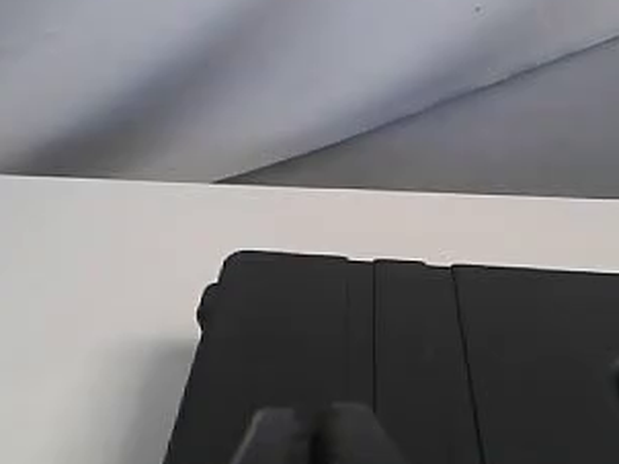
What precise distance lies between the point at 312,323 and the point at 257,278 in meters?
0.05

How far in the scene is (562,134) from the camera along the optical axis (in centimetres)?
98.9

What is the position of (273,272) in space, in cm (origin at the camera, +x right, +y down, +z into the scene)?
(-1.7, 1.9, 47.0)

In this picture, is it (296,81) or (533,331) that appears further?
(296,81)

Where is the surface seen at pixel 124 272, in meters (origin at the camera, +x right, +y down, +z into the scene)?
(-0.108, 0.023, 0.585)

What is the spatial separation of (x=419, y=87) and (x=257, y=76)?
15.4 cm

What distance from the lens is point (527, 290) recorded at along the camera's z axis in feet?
1.53

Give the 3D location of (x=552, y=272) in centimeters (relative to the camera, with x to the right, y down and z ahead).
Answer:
(11.7, 1.9, 48.7)

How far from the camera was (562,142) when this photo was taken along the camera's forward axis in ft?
3.26

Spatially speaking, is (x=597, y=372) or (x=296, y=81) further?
(x=296, y=81)

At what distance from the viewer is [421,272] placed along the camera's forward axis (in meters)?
0.48

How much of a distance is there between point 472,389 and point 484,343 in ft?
0.12

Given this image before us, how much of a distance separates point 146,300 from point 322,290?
140mm

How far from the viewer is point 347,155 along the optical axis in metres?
0.99

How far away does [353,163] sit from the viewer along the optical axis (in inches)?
39.09

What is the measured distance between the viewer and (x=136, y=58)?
934 mm

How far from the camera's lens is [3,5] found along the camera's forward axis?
2.998ft

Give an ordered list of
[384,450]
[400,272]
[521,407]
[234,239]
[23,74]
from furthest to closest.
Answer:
[23,74], [234,239], [400,272], [521,407], [384,450]

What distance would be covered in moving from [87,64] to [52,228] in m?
0.34

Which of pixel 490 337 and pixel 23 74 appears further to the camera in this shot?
pixel 23 74

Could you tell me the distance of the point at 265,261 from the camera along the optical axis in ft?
1.57

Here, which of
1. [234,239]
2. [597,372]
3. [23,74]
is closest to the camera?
[597,372]

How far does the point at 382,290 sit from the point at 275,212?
8.65 inches
